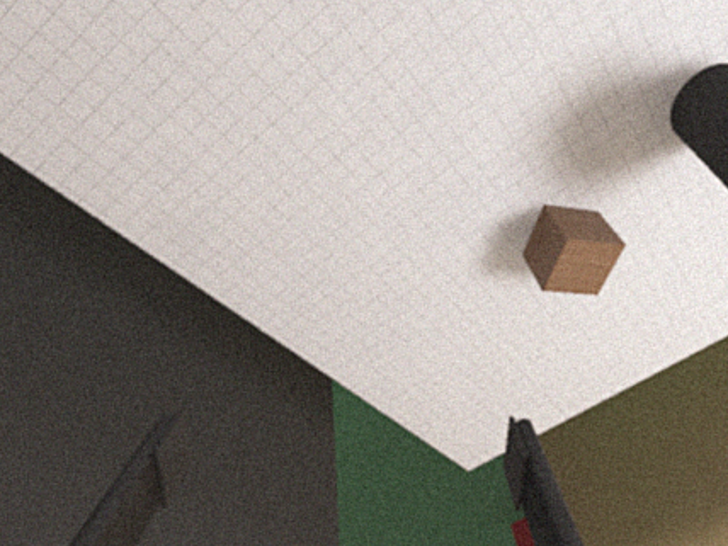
[request] please estimate depth for the cube seen at (572, 250)
No need to be exact.
[reply] ~31 centimetres.
[request] Estimate the distance that separates the spot at pixel (383, 540) and the cube seen at (572, 250). No need to be exact.
[reply] ~208 centimetres.
[request] Where along the depth axis is the spot at pixel (383, 540), counting from the camera? No need to be exact.
[reply] ~208 centimetres.
[request] Which has more distance from the camera: the spot at pixel (373, 257) or the spot at pixel (315, 138)?
[reply] The spot at pixel (373, 257).
[request] 15 centimetres — is the spot at pixel (550, 198) closer than that to the camera? Write 1 for yes and 0 for no.
[reply] 0
[request] Checking: how far is the spot at pixel (14, 91) from my camera right now? No need to be exact.
[reply] ~27 centimetres.
[request] How far off is the spot at pixel (405, 273) from whoever took this picture? No need to be exact.
[reply] ~36 centimetres.
[request] Determine the distance from the spot at pixel (405, 273) to the spot at pixel (373, 257). No need to be exact.
[reply] ~3 centimetres.
